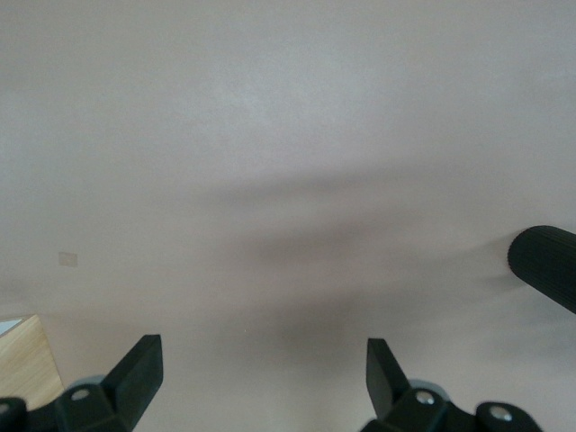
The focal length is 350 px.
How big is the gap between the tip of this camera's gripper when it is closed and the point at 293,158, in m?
0.38

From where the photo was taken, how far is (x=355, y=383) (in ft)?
1.96

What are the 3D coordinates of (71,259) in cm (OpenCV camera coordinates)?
(-34.7, 6.7, 54.8)

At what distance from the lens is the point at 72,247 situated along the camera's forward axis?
54.3 centimetres

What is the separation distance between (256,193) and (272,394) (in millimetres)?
355

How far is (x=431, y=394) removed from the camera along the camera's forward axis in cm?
10.4

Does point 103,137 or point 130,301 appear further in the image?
point 130,301

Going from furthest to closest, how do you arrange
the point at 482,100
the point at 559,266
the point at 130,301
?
the point at 130,301 > the point at 482,100 > the point at 559,266

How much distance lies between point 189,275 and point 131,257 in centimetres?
9.4

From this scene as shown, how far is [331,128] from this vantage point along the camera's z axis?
1.642 ft

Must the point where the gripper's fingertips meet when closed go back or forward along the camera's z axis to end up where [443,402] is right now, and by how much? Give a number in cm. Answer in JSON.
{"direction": "back", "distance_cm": 6.4}

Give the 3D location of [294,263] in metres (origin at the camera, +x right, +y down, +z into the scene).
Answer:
(0.007, 0.072, 0.547)

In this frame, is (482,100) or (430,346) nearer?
(482,100)

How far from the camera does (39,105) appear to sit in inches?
19.47

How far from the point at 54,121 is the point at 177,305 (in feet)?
1.08

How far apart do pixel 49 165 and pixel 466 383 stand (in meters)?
0.76

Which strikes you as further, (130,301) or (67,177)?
(130,301)

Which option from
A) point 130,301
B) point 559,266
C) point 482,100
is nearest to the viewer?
point 559,266

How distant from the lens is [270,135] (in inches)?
19.80

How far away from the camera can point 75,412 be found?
9.8 cm

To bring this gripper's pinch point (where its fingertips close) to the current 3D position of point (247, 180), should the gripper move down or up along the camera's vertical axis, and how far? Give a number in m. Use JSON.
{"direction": "up", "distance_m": 0.115}

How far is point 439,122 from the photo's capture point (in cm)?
49.8

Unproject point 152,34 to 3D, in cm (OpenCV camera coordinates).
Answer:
(-18.9, -25.1, 47.3)

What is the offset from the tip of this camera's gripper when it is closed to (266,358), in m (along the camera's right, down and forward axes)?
(-0.029, 0.179, 0.423)

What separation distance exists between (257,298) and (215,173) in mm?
209

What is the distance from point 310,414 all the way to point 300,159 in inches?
17.55

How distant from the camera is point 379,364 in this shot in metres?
0.13
